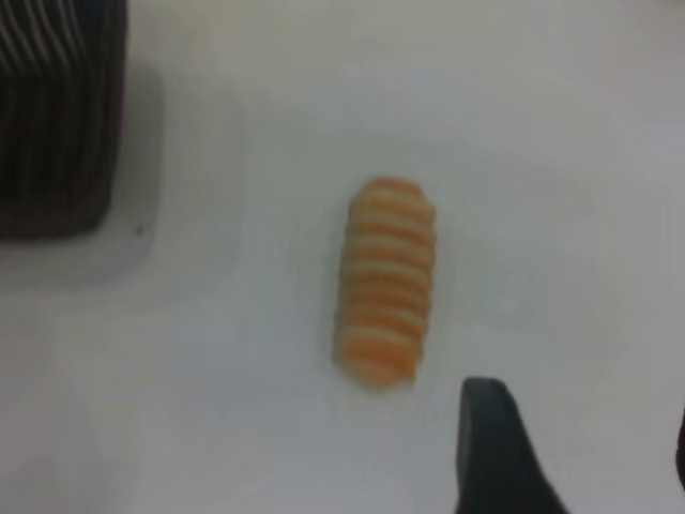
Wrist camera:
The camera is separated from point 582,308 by 45.8 cm.
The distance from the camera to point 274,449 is 40.9 cm.
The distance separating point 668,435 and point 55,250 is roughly 43.1 cm.
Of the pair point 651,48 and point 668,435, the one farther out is point 651,48.
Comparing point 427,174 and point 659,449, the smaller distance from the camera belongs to point 659,449.
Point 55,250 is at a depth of 46.4 cm.
